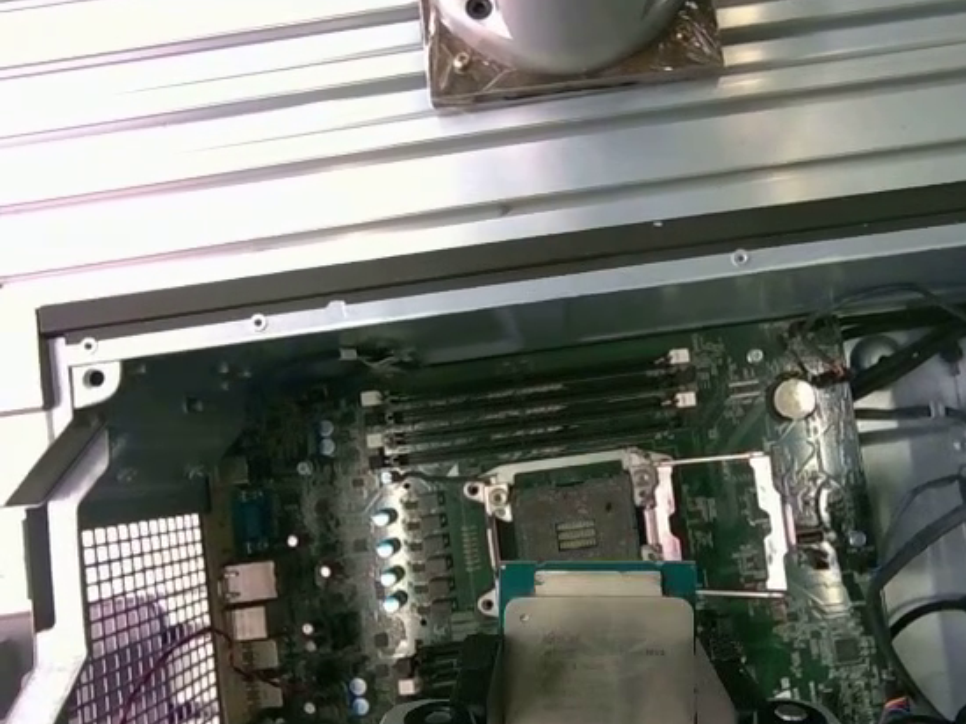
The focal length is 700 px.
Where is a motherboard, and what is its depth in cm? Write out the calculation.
Location: (404, 475)
Edges: (236, 537), (867, 529)
Size in the image = √((867 − 236)² + (537 − 529)²) = 631 px
Physical size ≈ 30.2 cm
Distance = focal length × physical size ÷ size in the image = 700 × 30.2 ÷ 631 = 33.5 cm
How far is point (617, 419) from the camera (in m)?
0.34
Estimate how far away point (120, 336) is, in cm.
19.8
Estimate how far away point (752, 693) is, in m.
0.12
